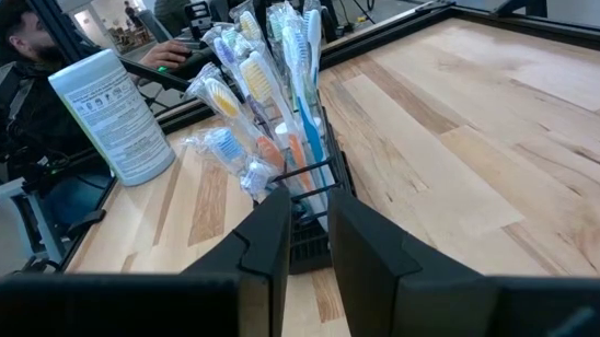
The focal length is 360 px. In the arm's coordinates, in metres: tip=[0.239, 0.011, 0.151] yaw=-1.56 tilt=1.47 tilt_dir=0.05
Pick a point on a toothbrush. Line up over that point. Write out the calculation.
Toothbrush: pixel (222, 96)
Going straight down, the gripper lands: below the image
Error right in the image: about -0.047 m
Error up in the image: about 0.131 m
Image right, in the arm's axes = (cos(yaw), sin(yaw)) = (cos(-1.56), sin(-1.56)) = (0.011, -1.000)
Image up, in the arm's axes = (-sin(yaw), cos(yaw)) = (1.000, 0.011)
Move = error right * image right + error up * image up = -0.047 * (0.011, -1.000) + 0.131 * (1.000, 0.011) = (0.130, 0.048) m
Goal = tip + move = (0.239, 0.011) + (0.130, 0.048) = (0.369, 0.059) m
Length of the move = sqrt(0.130^2 + 0.048^2) = 0.139 m
Lined up already (within 0.02 m)? 0.139 >= 0.02, so no
